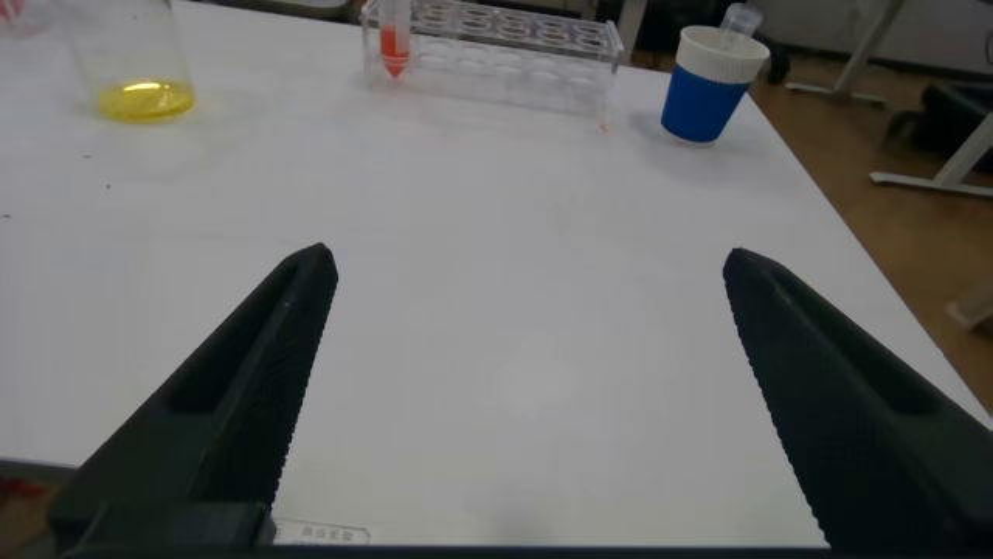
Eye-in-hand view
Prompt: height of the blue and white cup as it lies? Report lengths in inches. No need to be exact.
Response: 4

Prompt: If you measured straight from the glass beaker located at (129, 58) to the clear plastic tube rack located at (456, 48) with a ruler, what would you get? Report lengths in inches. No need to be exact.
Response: 11

